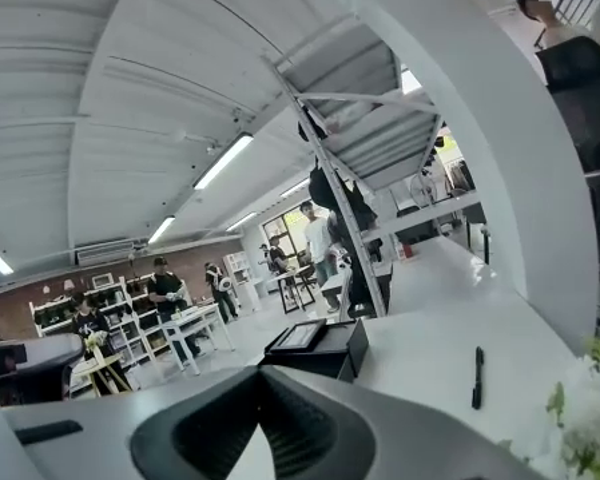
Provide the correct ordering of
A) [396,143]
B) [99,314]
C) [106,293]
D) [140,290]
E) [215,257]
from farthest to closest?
[215,257] → [140,290] → [106,293] → [99,314] → [396,143]

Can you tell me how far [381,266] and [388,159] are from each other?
932mm

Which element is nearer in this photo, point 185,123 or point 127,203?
point 185,123

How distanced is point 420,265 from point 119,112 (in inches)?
113.73

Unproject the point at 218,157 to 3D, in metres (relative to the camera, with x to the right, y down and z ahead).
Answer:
(-0.994, -1.082, 2.370)

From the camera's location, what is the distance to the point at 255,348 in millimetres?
2489

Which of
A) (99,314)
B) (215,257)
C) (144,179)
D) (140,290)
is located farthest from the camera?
(215,257)

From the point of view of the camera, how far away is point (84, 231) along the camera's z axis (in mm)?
2424

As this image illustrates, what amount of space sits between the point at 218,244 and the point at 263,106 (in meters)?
3.747

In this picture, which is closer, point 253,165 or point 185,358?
point 185,358

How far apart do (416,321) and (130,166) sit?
3093 mm

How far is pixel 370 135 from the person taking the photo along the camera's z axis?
919 mm

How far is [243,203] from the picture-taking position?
4648mm

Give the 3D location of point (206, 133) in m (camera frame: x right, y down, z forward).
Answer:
(-1.120, -1.393, 2.265)

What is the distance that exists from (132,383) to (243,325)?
2.353 metres

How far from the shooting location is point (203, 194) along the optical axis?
370.4 cm

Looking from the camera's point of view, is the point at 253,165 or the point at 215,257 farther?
the point at 215,257

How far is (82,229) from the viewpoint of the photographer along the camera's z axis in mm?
2322

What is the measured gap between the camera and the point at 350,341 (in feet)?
1.307

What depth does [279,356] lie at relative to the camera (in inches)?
17.90

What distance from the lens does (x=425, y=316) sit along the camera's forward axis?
0.522m

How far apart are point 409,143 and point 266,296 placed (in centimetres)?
452.7

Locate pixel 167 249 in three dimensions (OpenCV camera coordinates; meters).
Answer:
(-3.199, 0.152, 4.246)
